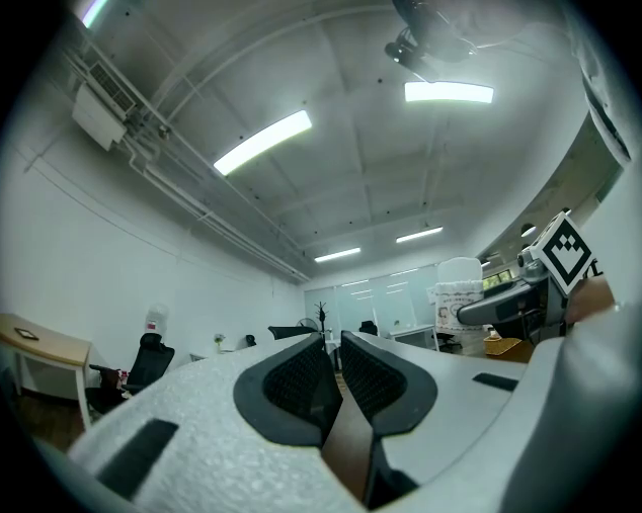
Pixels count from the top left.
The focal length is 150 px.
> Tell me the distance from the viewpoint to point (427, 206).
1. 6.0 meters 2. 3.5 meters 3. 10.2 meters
2
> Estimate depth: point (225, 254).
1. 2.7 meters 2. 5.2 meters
1
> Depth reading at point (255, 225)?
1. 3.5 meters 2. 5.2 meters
1
